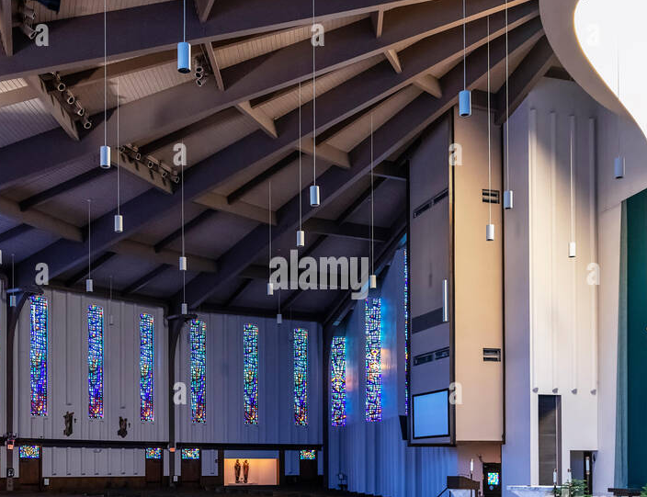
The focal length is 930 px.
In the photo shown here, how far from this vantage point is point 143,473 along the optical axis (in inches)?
970

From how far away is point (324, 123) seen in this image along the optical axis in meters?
15.1

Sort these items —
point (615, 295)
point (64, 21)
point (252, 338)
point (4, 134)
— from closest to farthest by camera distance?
point (64, 21) → point (4, 134) → point (615, 295) → point (252, 338)

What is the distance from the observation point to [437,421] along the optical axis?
1834 centimetres

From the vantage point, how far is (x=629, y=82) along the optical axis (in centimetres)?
1483

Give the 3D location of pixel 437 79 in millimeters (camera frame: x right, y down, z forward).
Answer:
(2038, -2997, 16904)

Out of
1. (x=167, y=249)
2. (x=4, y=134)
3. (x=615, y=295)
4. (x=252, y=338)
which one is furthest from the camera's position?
(x=252, y=338)

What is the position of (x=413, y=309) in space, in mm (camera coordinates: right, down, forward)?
(1937, 1319, 20139)

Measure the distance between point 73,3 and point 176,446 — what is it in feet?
54.4

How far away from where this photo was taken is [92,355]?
78.1ft

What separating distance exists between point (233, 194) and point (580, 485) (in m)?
10.4

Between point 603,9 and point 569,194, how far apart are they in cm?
403

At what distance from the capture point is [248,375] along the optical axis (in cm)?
2738

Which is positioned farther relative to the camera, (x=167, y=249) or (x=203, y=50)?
(x=167, y=249)

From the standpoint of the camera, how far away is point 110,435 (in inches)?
938

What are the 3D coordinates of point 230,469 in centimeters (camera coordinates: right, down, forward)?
(-274, 649, 2692)

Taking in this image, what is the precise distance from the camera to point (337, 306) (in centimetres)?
2781

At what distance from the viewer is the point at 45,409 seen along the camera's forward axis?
22287 mm

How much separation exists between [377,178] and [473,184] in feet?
10.6

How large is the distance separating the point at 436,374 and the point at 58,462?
996 cm

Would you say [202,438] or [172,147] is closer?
[172,147]

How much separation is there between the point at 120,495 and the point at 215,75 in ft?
38.6

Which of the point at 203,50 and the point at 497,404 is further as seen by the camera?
the point at 497,404
